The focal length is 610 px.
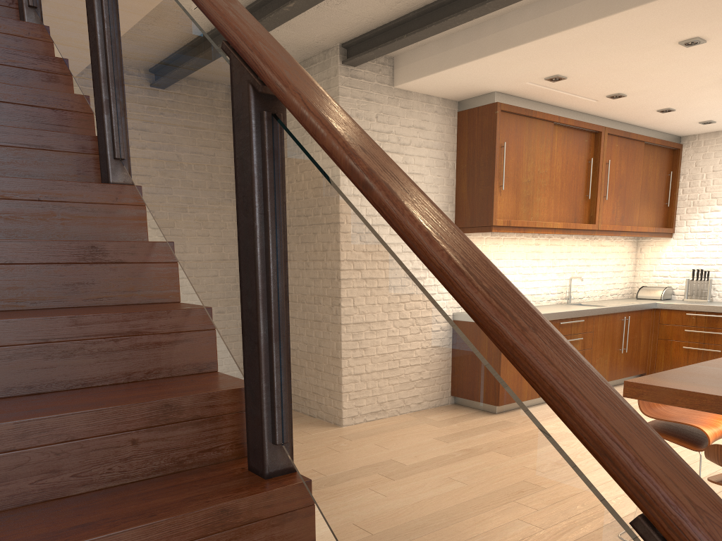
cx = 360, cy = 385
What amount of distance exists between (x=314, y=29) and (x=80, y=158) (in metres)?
2.89

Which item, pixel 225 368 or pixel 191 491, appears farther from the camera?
pixel 225 368

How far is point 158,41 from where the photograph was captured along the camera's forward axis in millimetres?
1704

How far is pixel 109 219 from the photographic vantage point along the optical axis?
203 centimetres

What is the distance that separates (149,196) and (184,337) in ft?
1.68

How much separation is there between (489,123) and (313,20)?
180 cm

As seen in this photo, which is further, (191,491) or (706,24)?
(706,24)

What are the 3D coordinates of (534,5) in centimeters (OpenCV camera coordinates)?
(112, -245, 396)

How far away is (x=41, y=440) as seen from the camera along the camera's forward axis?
1.31m

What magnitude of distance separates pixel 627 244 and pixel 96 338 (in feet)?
24.4

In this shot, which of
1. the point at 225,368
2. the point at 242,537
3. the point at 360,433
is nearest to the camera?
the point at 360,433

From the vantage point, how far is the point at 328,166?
4.97 metres

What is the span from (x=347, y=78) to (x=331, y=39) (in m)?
0.29

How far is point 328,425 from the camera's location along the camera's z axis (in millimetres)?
1288

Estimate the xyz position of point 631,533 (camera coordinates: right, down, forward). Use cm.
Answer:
(34, 19, 78)

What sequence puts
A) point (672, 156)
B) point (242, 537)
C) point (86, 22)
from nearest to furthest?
point (242, 537), point (86, 22), point (672, 156)

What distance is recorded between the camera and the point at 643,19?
11.9 feet

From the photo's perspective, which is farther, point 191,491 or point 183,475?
point 183,475

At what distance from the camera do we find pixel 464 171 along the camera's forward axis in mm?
5565

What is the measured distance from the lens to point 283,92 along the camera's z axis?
1175 millimetres

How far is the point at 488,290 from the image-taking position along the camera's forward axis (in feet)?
2.89

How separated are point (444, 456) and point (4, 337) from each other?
1100mm

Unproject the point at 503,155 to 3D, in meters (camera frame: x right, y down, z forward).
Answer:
(1.24, -2.01, 5.38)
